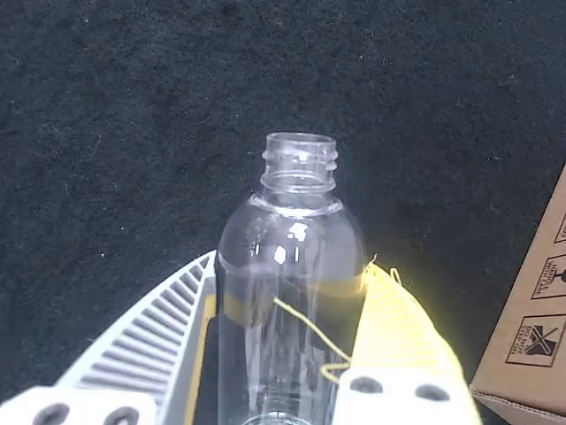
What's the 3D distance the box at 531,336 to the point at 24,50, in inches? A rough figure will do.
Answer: Around 10 in.
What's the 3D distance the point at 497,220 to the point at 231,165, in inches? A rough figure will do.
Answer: Around 5 in.
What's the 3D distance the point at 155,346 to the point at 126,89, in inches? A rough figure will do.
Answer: Around 5 in.
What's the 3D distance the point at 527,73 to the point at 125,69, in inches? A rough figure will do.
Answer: Around 8 in.
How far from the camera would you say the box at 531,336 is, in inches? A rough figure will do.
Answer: Around 6 in.
